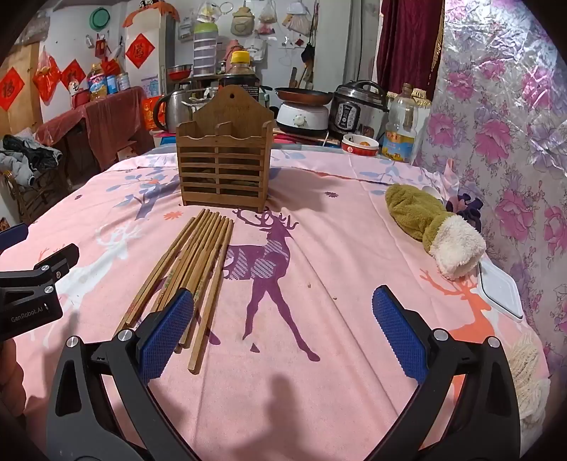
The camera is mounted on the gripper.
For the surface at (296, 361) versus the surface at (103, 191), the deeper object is the surface at (103, 191).
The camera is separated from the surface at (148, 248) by 24.6 cm.
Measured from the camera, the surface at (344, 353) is 15.8 cm away.
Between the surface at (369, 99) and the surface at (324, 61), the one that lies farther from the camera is the surface at (324, 61).
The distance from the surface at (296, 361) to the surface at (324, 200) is 28.0 cm.
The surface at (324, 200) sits 37.7 cm from the camera.
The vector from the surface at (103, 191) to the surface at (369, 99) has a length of 96.9 cm.
